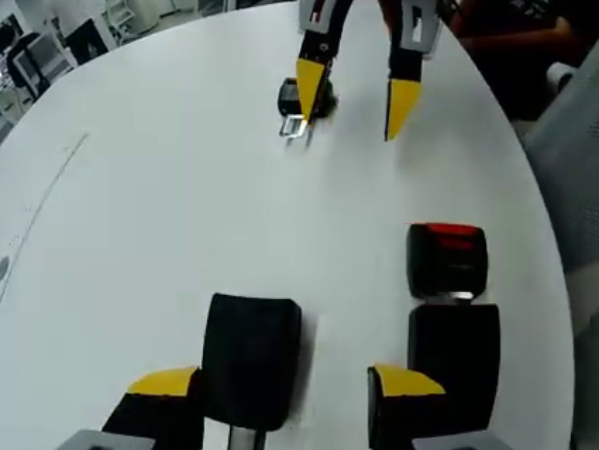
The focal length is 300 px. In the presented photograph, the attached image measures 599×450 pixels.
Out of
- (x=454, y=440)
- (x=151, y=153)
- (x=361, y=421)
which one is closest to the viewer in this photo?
(x=454, y=440)

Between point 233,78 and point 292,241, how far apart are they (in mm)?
266

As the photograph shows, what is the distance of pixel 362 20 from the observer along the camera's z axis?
0.421m

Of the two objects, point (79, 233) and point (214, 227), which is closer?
point (214, 227)

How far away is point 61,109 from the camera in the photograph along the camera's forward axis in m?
0.482

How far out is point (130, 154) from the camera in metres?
0.304

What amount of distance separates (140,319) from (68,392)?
0.337 feet

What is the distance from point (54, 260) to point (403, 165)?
356 mm

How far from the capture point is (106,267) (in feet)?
0.729

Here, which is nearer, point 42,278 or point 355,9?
point 42,278

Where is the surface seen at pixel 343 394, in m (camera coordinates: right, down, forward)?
(0.026, 0.096, 0.150)

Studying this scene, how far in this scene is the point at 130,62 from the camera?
1.689 ft

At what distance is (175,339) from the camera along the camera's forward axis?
18.1 centimetres

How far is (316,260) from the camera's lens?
0.651 feet

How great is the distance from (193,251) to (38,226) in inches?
10.18

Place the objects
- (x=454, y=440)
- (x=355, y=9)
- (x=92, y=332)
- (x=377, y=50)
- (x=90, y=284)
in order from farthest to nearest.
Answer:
(x=355, y=9) > (x=377, y=50) > (x=90, y=284) > (x=92, y=332) > (x=454, y=440)

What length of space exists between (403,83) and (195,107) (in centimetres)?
25.4

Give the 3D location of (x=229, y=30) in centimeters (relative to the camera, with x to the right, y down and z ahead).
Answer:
(-13.3, -38.4, 48.7)

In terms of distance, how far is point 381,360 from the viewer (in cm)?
15.7

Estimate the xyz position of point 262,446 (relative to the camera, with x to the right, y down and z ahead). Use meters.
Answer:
(-0.018, 0.125, 0.134)

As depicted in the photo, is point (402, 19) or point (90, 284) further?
point (90, 284)

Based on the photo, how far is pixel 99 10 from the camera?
86.72 inches

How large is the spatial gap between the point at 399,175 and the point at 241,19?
0.533 meters
